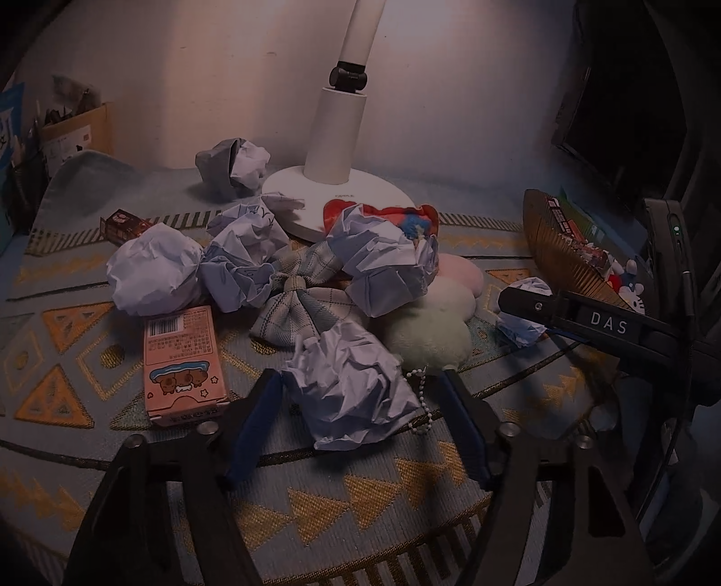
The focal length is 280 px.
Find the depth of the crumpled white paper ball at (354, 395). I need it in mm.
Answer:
101 mm
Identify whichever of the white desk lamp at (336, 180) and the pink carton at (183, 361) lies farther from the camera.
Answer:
the white desk lamp
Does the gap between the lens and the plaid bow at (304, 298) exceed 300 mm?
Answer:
no
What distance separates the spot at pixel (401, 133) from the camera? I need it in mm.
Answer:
334 mm
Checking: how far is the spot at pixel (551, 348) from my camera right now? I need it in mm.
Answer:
205 mm
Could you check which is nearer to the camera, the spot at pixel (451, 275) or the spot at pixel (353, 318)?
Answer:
the spot at pixel (353, 318)
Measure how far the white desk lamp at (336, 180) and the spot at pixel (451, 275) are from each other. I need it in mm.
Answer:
163 mm
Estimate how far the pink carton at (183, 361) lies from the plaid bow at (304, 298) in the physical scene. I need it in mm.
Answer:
75 mm
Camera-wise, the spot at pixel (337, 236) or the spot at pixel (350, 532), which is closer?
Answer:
the spot at pixel (350, 532)
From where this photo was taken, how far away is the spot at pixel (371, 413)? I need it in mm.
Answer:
103 mm
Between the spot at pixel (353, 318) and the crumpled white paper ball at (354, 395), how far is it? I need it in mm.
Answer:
56 mm
